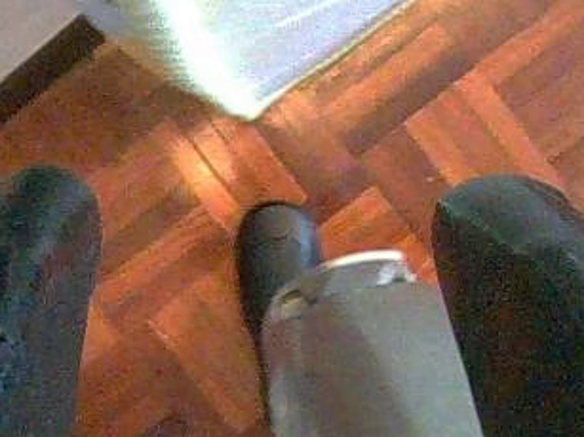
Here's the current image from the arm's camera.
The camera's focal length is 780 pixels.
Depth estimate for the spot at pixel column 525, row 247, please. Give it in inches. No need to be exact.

3 in from the camera.

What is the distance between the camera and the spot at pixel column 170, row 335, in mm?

That's 663 mm.

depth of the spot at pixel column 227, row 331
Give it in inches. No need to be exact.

Around 26 in.

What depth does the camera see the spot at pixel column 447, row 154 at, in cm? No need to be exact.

It's about 66 cm away.

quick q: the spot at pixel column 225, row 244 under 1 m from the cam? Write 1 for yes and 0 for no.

1

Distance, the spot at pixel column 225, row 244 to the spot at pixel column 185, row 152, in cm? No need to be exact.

Best guess: 8 cm.

